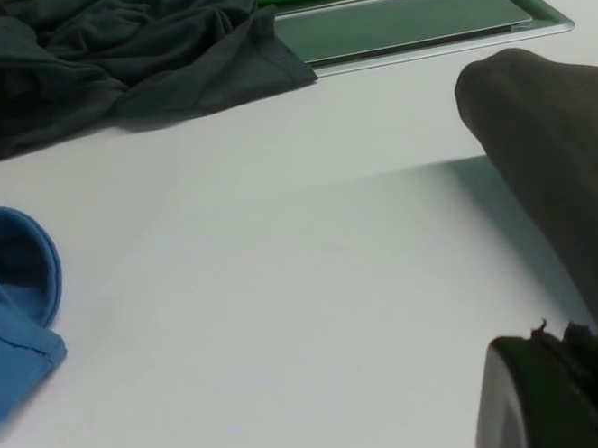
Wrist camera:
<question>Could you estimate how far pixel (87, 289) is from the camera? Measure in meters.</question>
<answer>0.380 meters</answer>
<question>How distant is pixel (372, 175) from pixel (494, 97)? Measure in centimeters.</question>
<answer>7.4 centimeters</answer>
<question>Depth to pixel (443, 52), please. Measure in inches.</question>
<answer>21.6 inches</answer>
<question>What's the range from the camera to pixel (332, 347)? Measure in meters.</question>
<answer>0.338 meters</answer>
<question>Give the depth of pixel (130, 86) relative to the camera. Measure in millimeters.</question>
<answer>505 millimeters</answer>
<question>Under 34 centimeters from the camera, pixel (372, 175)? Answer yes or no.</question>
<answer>No</answer>
